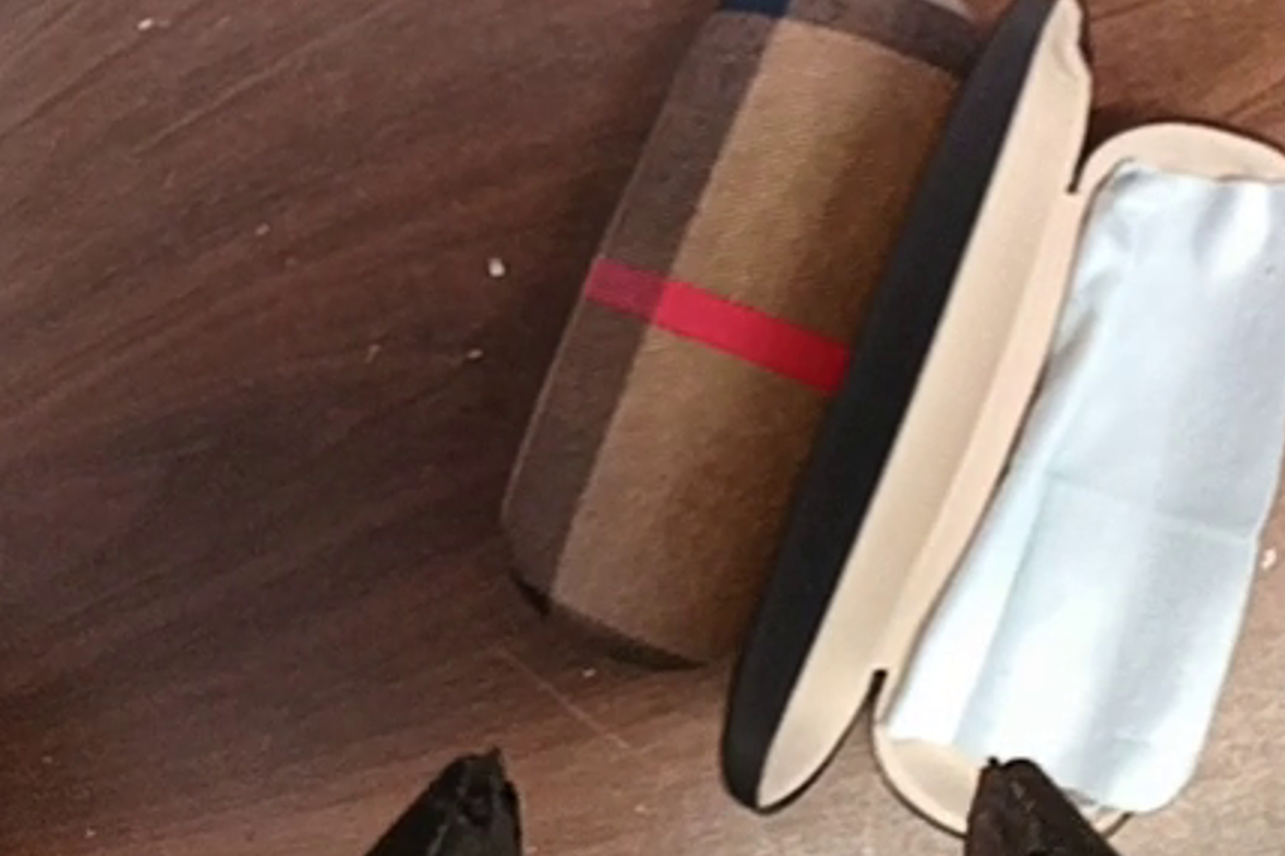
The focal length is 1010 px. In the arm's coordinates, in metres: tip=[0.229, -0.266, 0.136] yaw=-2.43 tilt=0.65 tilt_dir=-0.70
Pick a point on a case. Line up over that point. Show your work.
Case: pixel (1043, 476)
Spot straight below the gripper: (785, 710)
Offset right in the picture ≈ 0.051 m
Offset up in the picture ≈ 0.038 m
Picture right, in the arm's axes = (cos(yaw), sin(yaw)) = (cos(-2.43), sin(-2.43)) = (-0.757, -0.653)
Picture up, in the arm's axes = (-sin(yaw), cos(yaw)) = (0.653, -0.757)
Move = offset right * picture right + offset up * picture up = 0.051 * (-0.757, -0.653) + 0.038 * (0.653, -0.757) = (-0.014, -0.062) m
New position = tip + move = (0.229, -0.266) + (-0.014, -0.062) = (0.215, -0.328) m
Distance to move = sqrt((-0.014)^2 + (-0.062)^2) = 0.064 m
Lined up before moving (within 0.02 m)? 0.064 >= 0.02, so no
